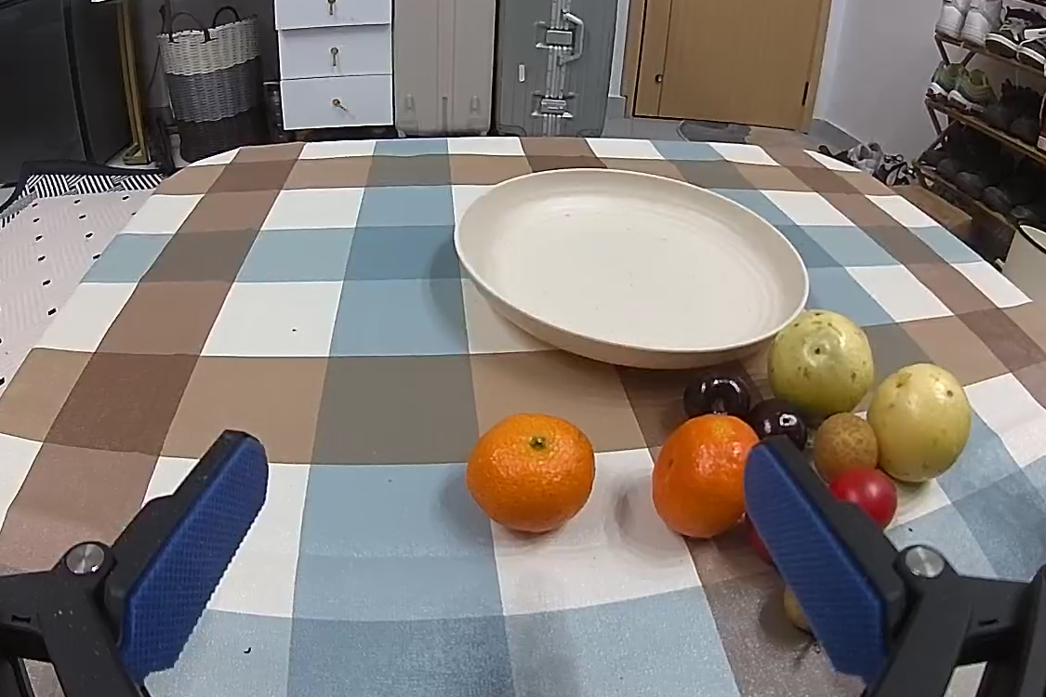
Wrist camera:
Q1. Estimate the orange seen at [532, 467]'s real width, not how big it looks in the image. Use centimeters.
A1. 3.9 cm

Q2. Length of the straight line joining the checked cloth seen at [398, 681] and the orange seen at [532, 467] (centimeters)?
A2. 7.8 cm

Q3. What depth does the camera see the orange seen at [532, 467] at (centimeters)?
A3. 16.8 cm

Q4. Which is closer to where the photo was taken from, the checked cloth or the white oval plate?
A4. the checked cloth

